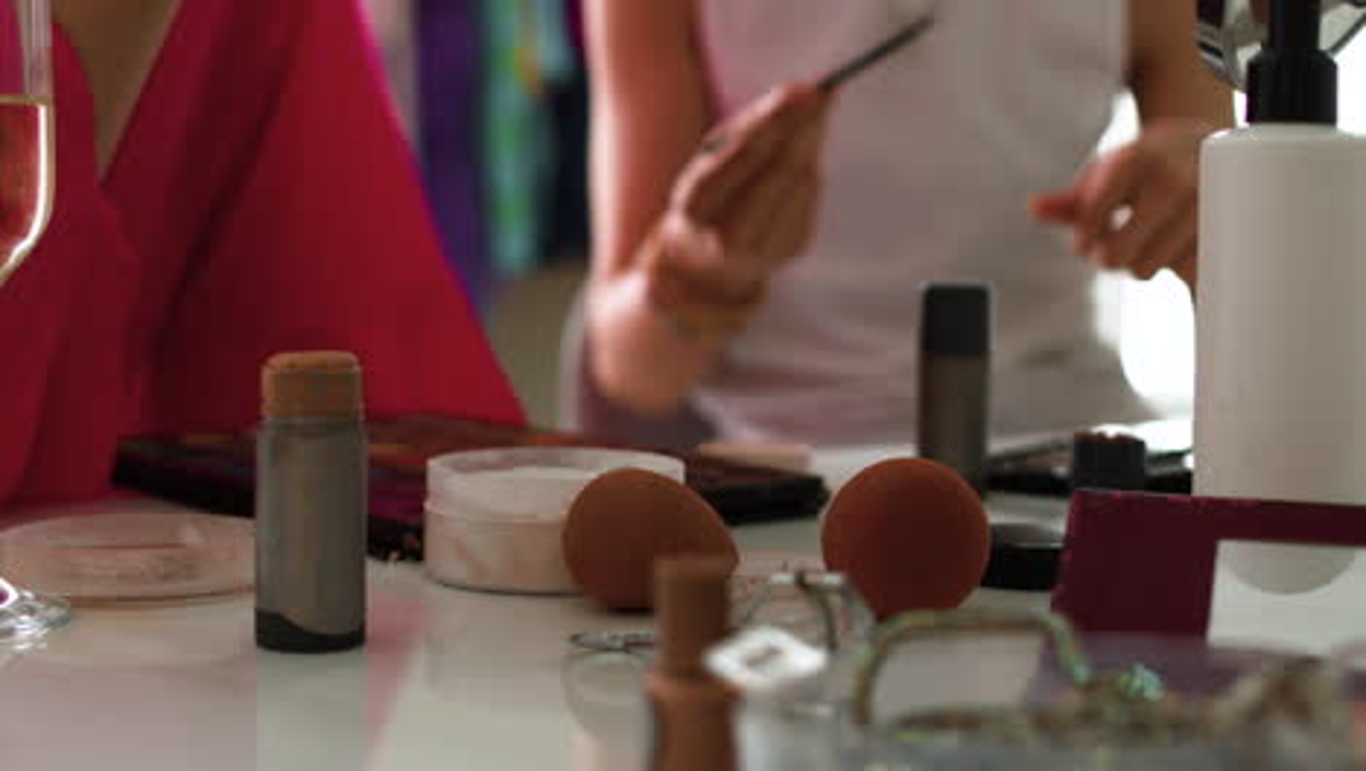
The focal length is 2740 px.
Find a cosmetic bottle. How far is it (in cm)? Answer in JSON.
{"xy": [310, 503], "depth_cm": 73.3}
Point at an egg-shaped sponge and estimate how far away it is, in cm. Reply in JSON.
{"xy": [637, 535], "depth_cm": 77.0}
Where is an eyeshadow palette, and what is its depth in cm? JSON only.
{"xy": [407, 474], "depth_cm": 91.0}
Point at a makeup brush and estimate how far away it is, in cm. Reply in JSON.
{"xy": [850, 68], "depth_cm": 126.6}
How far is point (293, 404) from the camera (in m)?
0.728
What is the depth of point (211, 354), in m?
1.120
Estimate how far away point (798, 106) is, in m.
1.202
